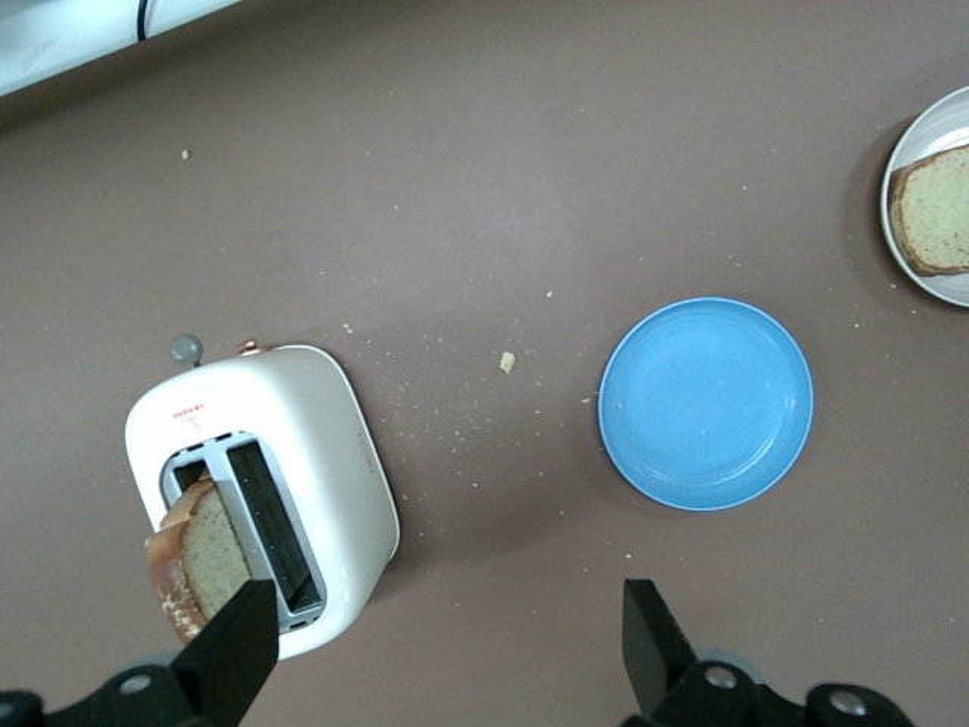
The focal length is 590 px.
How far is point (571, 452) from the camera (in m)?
0.568
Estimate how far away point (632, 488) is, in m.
0.570
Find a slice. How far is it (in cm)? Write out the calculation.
Location: (930, 188)
Edge pixels: (928, 158), (928, 274)
Size in the image = 274 - 158 = 116 px
Real size ~ 10.3 cm
Depth = focal length * real size / size in the image = 590 * 10.3 / 116 = 52.4 cm
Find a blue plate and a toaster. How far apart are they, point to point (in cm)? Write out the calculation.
Blue plate: pixel (704, 393), depth ~ 55.5 cm
Toaster: pixel (267, 417), depth ~ 40.7 cm
Gap across the image ~ 35.9 cm
Depth gap = 55.5 - 40.7 = 14.8 cm
Distance = sqrt(gap across the image**2 + depth gap**2) = sqrt(35.9**2 + 14.8**2) = 38.8 cm
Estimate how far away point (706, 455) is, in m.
0.561
